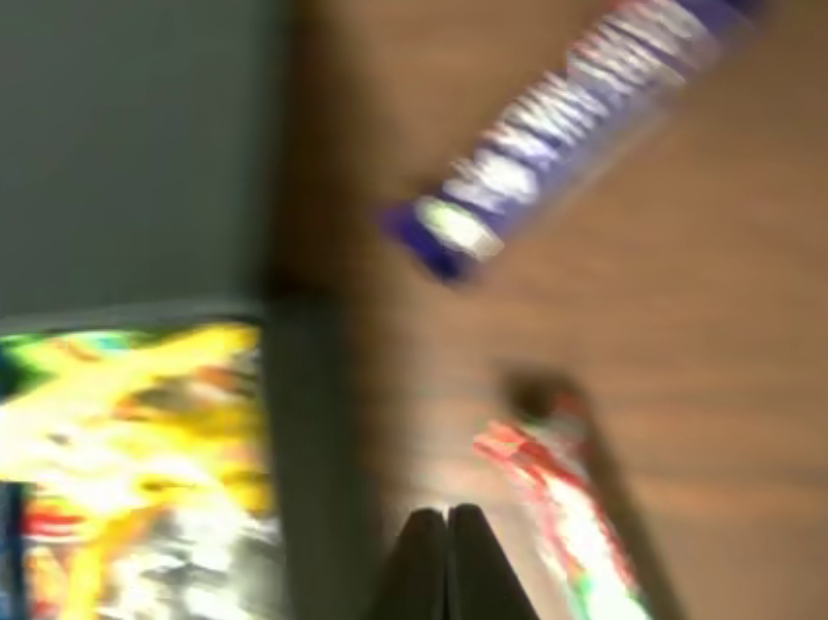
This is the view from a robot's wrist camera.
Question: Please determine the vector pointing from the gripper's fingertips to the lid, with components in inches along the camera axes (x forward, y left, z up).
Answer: (5.2, 5.6, 4.5)

